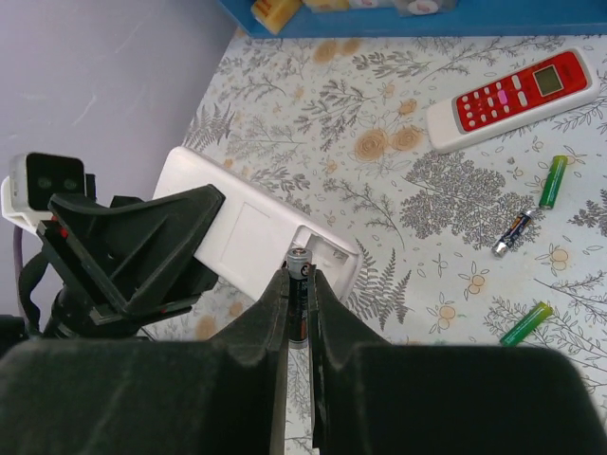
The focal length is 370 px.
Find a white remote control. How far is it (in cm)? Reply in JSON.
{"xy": [548, 87], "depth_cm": 30.6}
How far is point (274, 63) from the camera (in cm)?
56.6
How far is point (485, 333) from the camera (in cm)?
29.1
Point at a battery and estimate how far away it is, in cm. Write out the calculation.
Location: (560, 161)
Opposite edges: (544, 209), (561, 156)
Span in pixels = √((561 - 544)² + (209 - 156)²) = 56 px
Physical span ≈ 4.5 cm
Distance from the camera = focal length × physical span / span in pixels = 370 × 4.5 / 56 = 29.7 cm
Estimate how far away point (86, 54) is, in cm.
54.2
